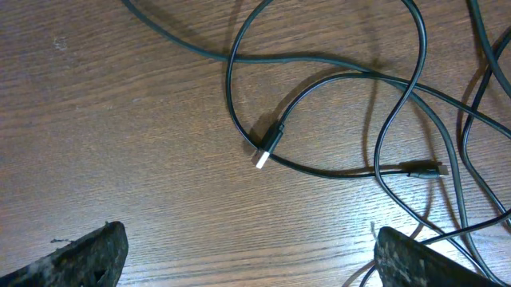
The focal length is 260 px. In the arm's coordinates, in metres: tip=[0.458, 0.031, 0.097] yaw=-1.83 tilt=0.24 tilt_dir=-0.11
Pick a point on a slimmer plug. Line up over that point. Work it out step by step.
Slimmer plug: pixel (425, 169)
Where the gripper would land: (258, 165)
Error right in the picture ≈ 0.123 m
Error up in the picture ≈ -0.002 m
Picture right, in the arm's axes = (cos(yaw), sin(yaw)) = (cos(-1.83), sin(-1.83)) = (-0.256, -0.967)
Picture up, in the arm's axes = (-sin(yaw), cos(yaw)) = (0.967, -0.256)
Move = error right × picture right + error up × picture up = 0.123 × (-0.256, -0.967) + (-0.002) × (0.967, -0.256) = (-0.033, -0.118) m
Target = tip + move = (0.458, 0.031) + (-0.033, -0.118) = (0.425, -0.087) m
Distance to move = √((-0.033)² + (-0.118)²) = 0.123 m
Lined up to begin with (within 0.02 m)? 0.123 ≥ 0.02, so no
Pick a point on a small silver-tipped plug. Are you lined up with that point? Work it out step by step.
Small silver-tipped plug: pixel (268, 150)
Where the gripper would land: (258, 165)
Error right in the picture ≈ 0.007 m
Error up in the picture ≈ 0.011 m
Picture right, in the arm's axes = (cos(yaw), sin(yaw)) = (cos(-1.83), sin(-1.83)) = (-0.256, -0.967)
Picture up, in the arm's axes = (-sin(yaw), cos(yaw)) = (0.967, -0.256)
Move = error right × picture right + error up × picture up = 0.007 × (-0.256, -0.967) + 0.011 × (0.967, -0.256) = (0.009, -0.010) m
Target = tip + move = (0.458, 0.031) + (0.009, -0.010) = (0.467, 0.021) m
Distance to move = √(0.009² + (-0.010)²) = 0.013 m
Lined up (within 0.02 m)? 0.013 < 0.02, so yes
